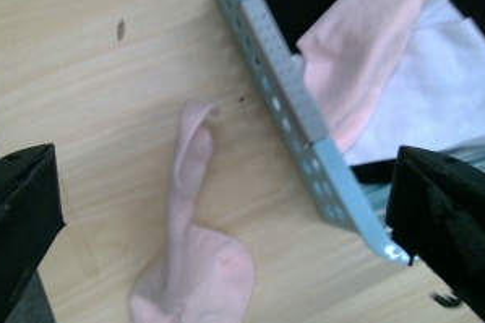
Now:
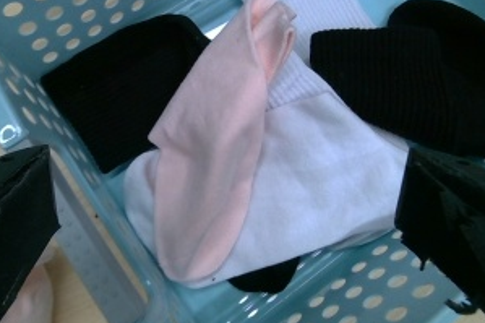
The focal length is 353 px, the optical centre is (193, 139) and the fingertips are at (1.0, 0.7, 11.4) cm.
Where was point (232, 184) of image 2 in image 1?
[370, 85]
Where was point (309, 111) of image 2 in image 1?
[447, 35]
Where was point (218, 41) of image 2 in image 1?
out of view
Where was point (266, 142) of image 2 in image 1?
[402, 57]
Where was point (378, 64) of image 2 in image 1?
out of view
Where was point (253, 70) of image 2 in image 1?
out of view
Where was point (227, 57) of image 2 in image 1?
out of view
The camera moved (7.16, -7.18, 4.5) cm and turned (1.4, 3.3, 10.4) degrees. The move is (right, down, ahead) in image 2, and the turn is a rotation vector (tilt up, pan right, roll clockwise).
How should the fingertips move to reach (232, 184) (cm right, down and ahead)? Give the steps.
In image 1: (370, 85)
Lens distortion: small
With the camera's turn undone = (370, 85) rotated by (-1.4, -3.3, -10.4) degrees = (333, 67)
Disparity in y = 67 - 184 = -117 px
Pixels from centre = 67 - 139 = -72 px
Depth = (focal length * move down - pixels from centre * move ahead) / disparity = (353 * (-7.18) - (-72) * 4.5) / (-117) = (-2534.54 - (-324)) / (-117) = -2210.54 / (-117) = 18.9 cm
Right of the camera = (x - centre x) * depth / focal length = (232 - 193) * 18.9 / 353 = 2.1 cm
Down from the camera = (y - centre y) * depth / focal length = (184 - 139) * 18.9 / 353 = 2.4 cm
Offset = (right, down, depth) - fingertips = (2.1, 2.4, 18.9) - (1.0, 0.7, 11.4) = (1.1, 1.7, 7.5) cm
Between the fingers? no
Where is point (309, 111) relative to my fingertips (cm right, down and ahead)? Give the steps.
In image 1: (447, 35)
Lens distortion: small
With the camera's turn undone = (447, 35) rotated by (-1.4, -3.3, -10.4) degrees = (395, 8)
Disparity in y = 8 - 111 = -103 px
Pixels from centre = 8 - 139 = -131 px
Depth = (focal length * move down - pixels from centre * move ahead) / disparity = (353 * (-7.18) - (-131) * 4.5) / (-103) = (-2534.54 - (-589.5)) / (-103) = -1945.04 / (-103) = 18.9 cm
Right of the camera = (x - centre x) * depth / focal length = (309 - 193) * 18.9 / 353 = 6.2 cm
Down from the camera = (y - centre y) * depth / focal length = (111 - 139) * 18.9 / 353 = -1.5 cm
Offset = (right, down, depth) - fingertips = (6.2, -1.5, 18.9) - (1.0, 0.7, 11.4) = (5.2, -2.2, 7.5) cm
Between the fingers? no
